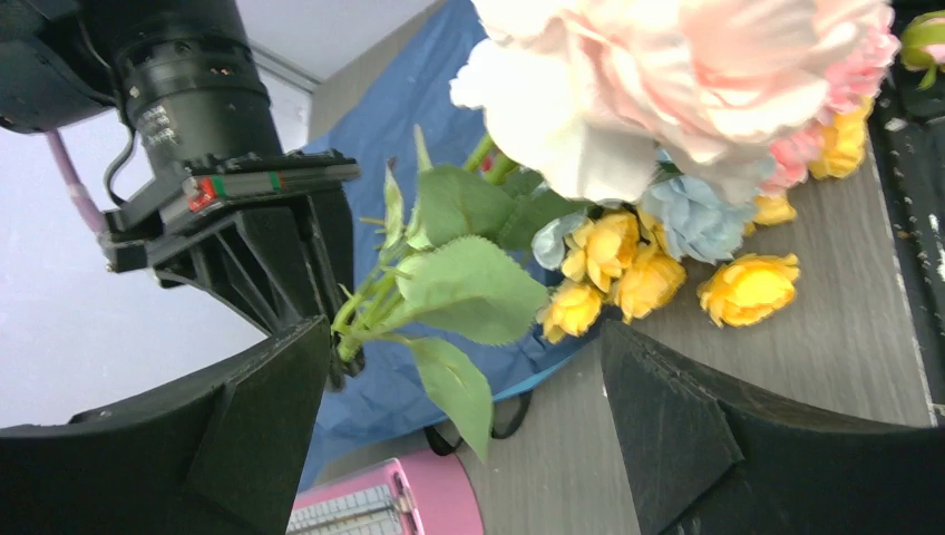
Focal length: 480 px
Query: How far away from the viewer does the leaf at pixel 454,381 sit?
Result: 15.5 centimeters
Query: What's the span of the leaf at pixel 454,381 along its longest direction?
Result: 3.7 centimeters
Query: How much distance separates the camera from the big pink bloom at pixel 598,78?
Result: 7.5 centimeters
